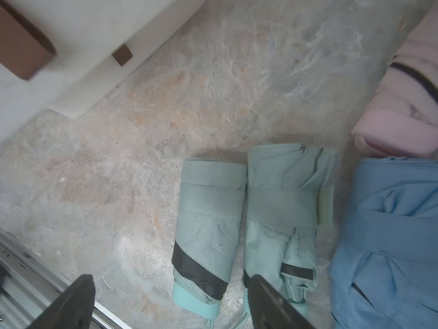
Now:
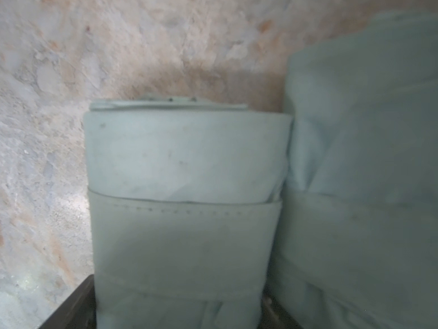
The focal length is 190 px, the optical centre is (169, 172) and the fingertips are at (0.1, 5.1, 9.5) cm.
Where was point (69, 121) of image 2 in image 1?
[171, 164]
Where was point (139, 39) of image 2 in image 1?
[201, 139]
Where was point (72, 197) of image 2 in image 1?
[167, 193]
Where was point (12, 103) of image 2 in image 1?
[151, 156]
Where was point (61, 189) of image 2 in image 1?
[163, 190]
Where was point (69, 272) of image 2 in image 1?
[159, 229]
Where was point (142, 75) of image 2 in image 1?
[200, 150]
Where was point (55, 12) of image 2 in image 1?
[173, 130]
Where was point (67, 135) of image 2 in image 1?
[170, 169]
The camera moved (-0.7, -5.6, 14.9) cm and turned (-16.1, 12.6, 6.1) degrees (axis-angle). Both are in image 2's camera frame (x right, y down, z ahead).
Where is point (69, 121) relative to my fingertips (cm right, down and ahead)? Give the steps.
Match in image 1: (171, 164)
Lens distortion: small
Without the rotation = (171, 164) rotated by (16.1, -12.6, -6.1) degrees = (123, 110)
Shift in x = 123 - 69 = 54 px
Pixels from centre = 123 - 169 = -46 px
Depth = (focal length * move right - pixels from centre * move ahead) / shift = (190 * (-0.7) - (-46) * 14.9) / 54 = (-133 - (-685.4)) / 54 = 552.4 / 54 = 10.2 cm
Right of the camera ~ -5.4 cm
Down from the camera ~ -2.5 cm
Offset = (right, down, depth) - fingertips = (-5.4, -2.5, 10.2) - (0.1, 5.1, 9.5) = (-5.5, -7.6, 0.7) cm
Is that point where the fingertips would close? no
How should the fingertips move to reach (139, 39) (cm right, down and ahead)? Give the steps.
Match in image 1: (201, 139)
Lens distortion: small
Without the rotation = (201, 139) rotated by (16.1, -12.6, -6.1) degrees = (153, 79)
Shift in y = 79 - 39 = 40 px
Pixels from centre = 79 - 172 = -93 px
Depth = (focal length * move down - pixels from centre * move ahead) / shift = (190 * (-5.6) - (-93) * 14.9) / 40 = (-1064 - (-1385.7)) / 40 = 321.7 / 40 = 8.0 cm
Right of the camera ~ -1.3 cm
Down from the camera ~ -5.2 cm
Offset = (right, down, depth) - fingertips = (-1.3, -5.2, 8.0) - (0.1, 5.1, 9.5) = (-1.4, -10.3, -1.5) cm
Is that point where the fingertips would close? no
